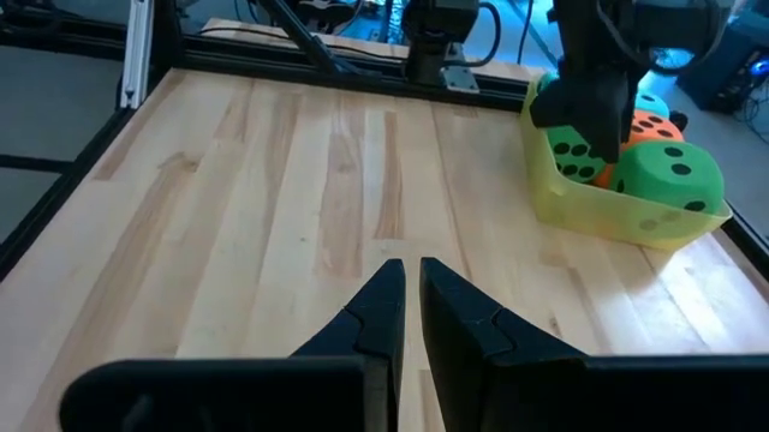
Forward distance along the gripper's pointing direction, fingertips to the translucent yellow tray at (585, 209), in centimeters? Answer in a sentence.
The gripper's remaining advance to be level with the translucent yellow tray at (585, 209) is 29.0 centimeters.
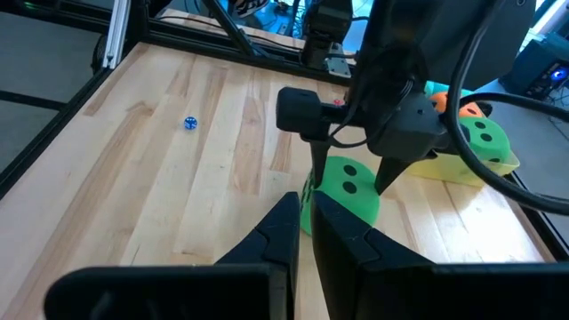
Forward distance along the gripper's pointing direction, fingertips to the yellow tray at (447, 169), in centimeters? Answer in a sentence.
The gripper's remaining advance to be level with the yellow tray at (447, 169) is 33.5 centimeters.
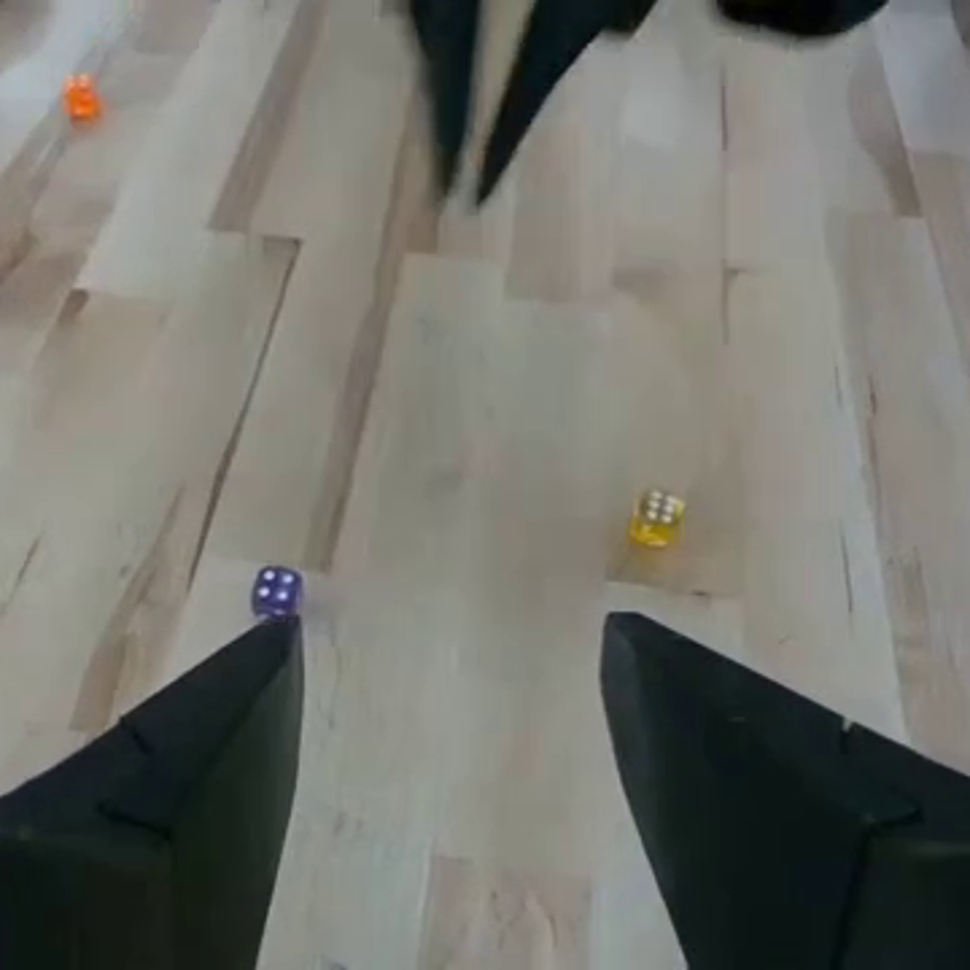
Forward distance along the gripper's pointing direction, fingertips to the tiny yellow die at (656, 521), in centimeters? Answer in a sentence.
The gripper's remaining advance to be level with the tiny yellow die at (656, 521) is 16.7 centimeters.
